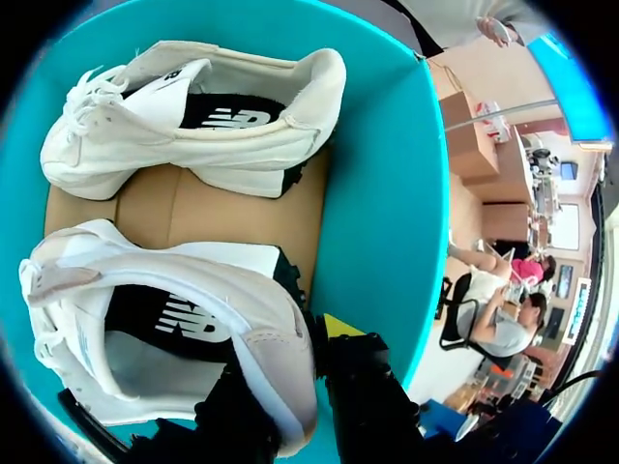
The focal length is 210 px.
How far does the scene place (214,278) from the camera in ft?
0.26

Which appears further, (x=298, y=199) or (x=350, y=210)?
(x=298, y=199)

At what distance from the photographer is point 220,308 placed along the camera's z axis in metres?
0.07

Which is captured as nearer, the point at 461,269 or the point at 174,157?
the point at 174,157

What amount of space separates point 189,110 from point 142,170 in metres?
0.08

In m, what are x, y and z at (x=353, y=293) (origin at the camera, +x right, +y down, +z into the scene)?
(0.033, 0.041, 0.142)

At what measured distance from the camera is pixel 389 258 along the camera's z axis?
114 mm

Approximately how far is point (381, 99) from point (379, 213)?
3.70 inches

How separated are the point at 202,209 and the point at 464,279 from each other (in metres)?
1.42

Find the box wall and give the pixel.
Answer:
[377, 222]

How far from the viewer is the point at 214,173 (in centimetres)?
14.7

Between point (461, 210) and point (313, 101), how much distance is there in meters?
2.16

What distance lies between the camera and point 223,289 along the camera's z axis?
0.08 metres

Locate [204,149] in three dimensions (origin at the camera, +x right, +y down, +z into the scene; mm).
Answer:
(-53, -45, 89)

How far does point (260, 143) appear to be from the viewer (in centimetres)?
9.6

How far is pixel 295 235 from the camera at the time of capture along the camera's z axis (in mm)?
198

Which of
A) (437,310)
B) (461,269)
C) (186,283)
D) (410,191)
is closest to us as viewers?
(186,283)

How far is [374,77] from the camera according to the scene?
0.379 feet
